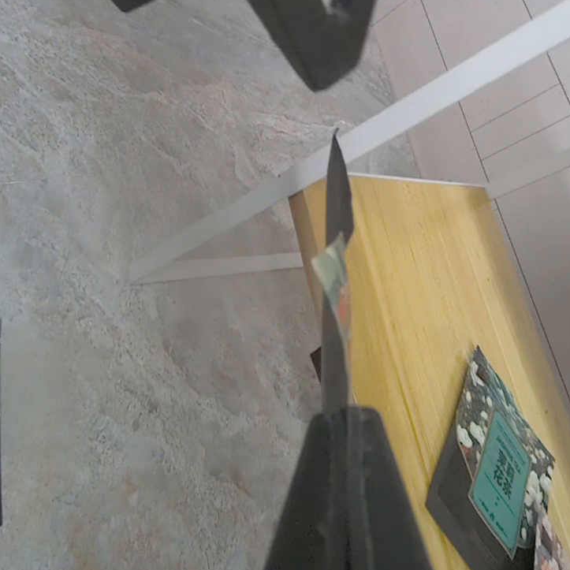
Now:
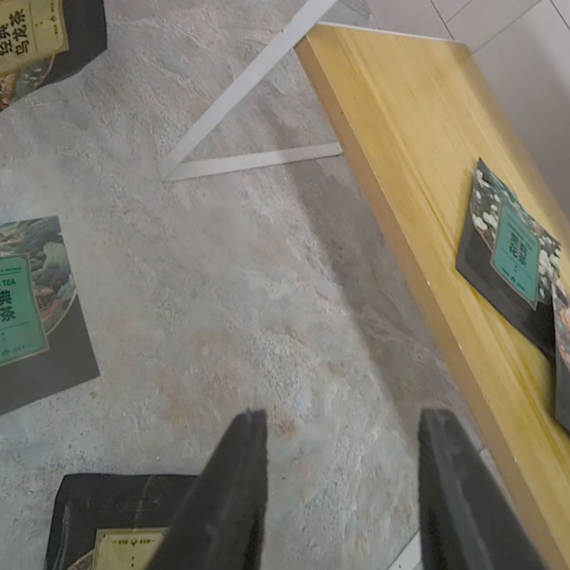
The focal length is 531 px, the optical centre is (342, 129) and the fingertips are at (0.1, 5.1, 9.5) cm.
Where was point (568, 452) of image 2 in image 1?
out of view
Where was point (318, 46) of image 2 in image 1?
[316, 202]
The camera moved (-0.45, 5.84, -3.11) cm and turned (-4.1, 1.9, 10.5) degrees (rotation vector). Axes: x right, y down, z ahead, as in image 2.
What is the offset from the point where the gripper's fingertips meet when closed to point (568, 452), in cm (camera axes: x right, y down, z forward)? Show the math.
In image 1: out of view, so can't triangulate
Depth ≈ 24.9 cm
Right of the camera ≈ 10.7 cm
Down from the camera ≈ 14.1 cm
Offset = (right, down, depth) - fingertips = (10.7, 14.1, 24.9) - (0.1, 5.1, 9.5) = (10.6, 9.0, 15.4) cm
Between the fingers? no
